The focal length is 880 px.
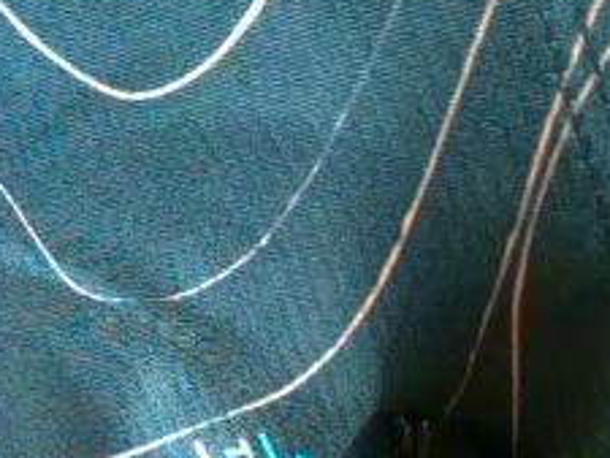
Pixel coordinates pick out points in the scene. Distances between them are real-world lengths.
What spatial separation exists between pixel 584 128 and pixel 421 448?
0.033 m

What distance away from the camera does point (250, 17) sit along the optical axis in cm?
8.4

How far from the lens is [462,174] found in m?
0.082

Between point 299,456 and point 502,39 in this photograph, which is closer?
point 502,39

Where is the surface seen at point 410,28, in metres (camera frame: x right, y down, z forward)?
(0.010, -0.018, 0.078)

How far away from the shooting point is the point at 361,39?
8.0 centimetres

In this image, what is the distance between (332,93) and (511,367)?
3.3cm

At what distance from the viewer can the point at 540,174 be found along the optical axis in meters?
0.078

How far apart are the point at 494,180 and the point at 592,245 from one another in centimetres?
1.1

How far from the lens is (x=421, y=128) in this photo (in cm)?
8.2

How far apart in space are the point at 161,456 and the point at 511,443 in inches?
1.86

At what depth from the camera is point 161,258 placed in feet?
0.335

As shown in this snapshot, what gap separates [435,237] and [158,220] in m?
0.032

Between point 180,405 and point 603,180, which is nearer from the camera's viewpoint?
point 603,180

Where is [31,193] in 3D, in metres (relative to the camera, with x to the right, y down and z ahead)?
(-0.031, -0.004, 0.107)

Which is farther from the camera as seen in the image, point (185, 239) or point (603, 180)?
point (185, 239)

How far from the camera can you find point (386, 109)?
82 mm

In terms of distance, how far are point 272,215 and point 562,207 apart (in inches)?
1.19

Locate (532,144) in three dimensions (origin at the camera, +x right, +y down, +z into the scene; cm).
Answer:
(2.1, -0.8, 7.7)

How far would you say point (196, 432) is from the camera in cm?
11.3

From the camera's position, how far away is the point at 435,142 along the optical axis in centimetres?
8.2
